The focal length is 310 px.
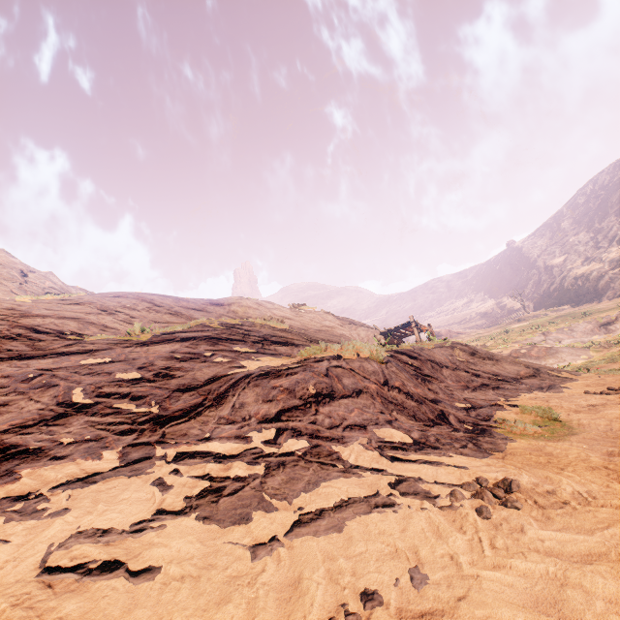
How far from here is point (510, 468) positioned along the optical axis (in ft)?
11.3

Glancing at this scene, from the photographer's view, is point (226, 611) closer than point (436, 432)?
Yes

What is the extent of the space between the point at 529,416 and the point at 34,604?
263 inches

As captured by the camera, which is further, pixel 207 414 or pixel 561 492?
pixel 207 414

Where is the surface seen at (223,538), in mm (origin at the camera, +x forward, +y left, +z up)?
(2244, 628, -1652)

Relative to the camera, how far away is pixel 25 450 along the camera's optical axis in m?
3.63

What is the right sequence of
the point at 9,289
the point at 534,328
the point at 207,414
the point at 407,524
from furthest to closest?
the point at 534,328, the point at 9,289, the point at 207,414, the point at 407,524

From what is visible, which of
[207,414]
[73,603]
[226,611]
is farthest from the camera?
[207,414]

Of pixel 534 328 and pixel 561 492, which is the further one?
pixel 534 328

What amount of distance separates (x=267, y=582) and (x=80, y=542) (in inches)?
57.1

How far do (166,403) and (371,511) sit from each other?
353cm

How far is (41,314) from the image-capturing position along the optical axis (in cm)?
930

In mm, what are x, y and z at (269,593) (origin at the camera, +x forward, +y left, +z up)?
(1782, 231, -1629)

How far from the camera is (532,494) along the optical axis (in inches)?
110

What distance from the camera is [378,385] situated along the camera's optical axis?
17.2 ft

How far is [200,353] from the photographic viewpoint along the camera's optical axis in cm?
694

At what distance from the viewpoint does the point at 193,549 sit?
7.01 feet

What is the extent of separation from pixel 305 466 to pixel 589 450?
3728 mm

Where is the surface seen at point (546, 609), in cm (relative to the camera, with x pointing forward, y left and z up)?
(161, -123, -155)

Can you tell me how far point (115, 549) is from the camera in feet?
7.07

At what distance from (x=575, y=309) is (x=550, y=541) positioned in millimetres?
66619

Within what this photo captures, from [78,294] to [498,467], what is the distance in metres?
15.3

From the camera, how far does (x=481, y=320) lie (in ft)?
246
